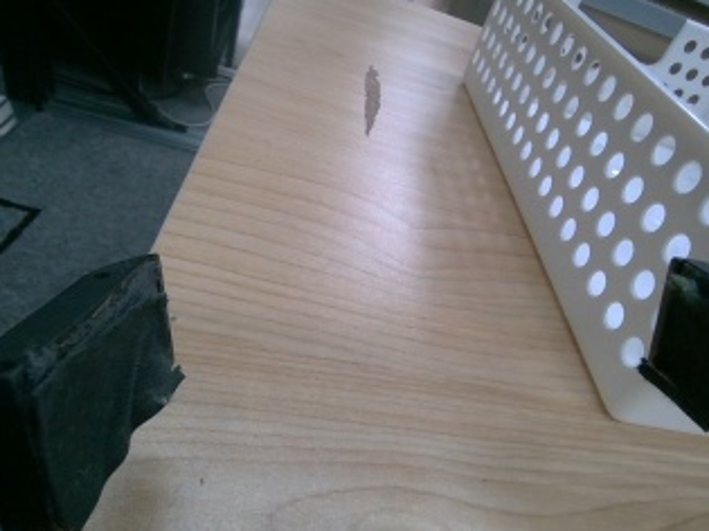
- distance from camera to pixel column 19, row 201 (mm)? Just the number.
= 990
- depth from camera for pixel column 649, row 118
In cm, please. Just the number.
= 15.8
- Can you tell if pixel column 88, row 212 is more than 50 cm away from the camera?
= yes
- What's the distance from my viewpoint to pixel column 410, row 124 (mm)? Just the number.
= 272
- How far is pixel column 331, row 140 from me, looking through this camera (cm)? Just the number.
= 23.4
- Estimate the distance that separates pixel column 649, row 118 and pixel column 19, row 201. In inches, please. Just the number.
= 44.9
